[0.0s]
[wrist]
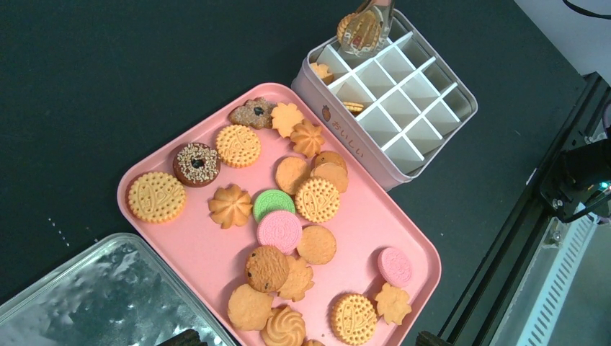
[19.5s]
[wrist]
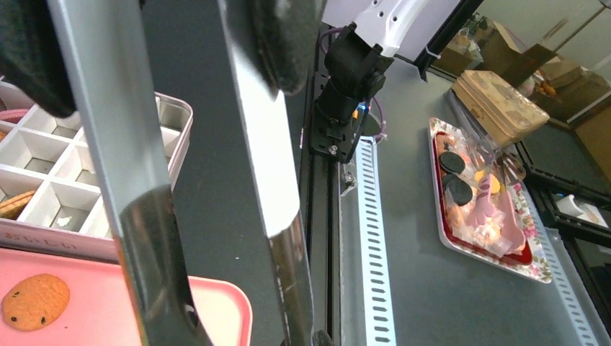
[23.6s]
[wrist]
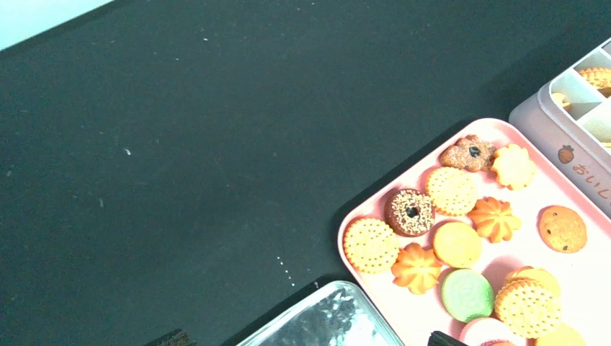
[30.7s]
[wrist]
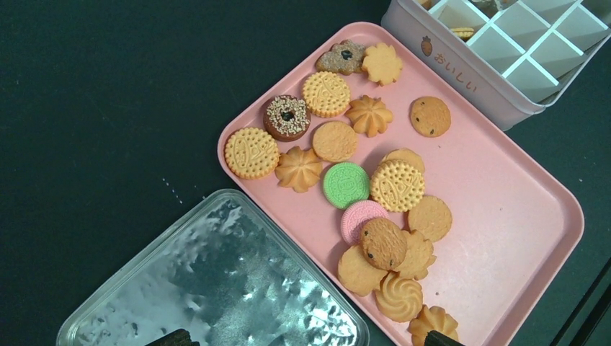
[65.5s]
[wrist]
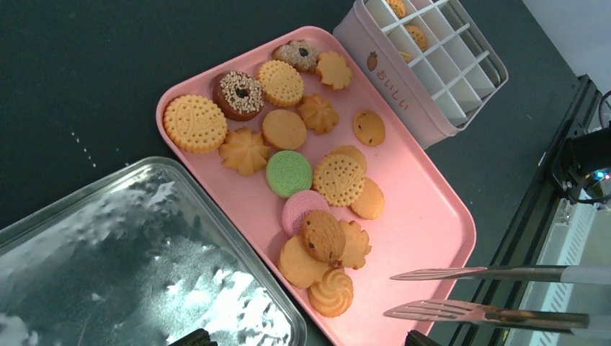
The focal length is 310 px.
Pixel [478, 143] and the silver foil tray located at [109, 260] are 44.5 centimetres apart.
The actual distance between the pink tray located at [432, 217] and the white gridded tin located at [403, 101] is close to 13.2 centimetres.
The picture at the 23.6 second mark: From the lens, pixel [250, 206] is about 29.7 centimetres away.
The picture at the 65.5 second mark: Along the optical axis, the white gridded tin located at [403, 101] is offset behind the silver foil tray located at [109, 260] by 13.9 centimetres.
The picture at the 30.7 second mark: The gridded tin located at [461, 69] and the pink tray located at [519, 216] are 15.2 centimetres apart.
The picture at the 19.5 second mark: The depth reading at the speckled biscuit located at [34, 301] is 24.8 centimetres.
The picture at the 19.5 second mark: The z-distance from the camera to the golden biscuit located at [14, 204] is 24.8 centimetres.
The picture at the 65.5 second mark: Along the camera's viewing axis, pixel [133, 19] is 26.3 centimetres out.
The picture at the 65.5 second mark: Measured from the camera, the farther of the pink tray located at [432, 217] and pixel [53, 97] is the pink tray located at [432, 217].
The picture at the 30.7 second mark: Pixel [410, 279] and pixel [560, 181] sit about 19.4 centimetres from each other.
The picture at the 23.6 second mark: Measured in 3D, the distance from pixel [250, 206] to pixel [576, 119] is 32.3 centimetres.
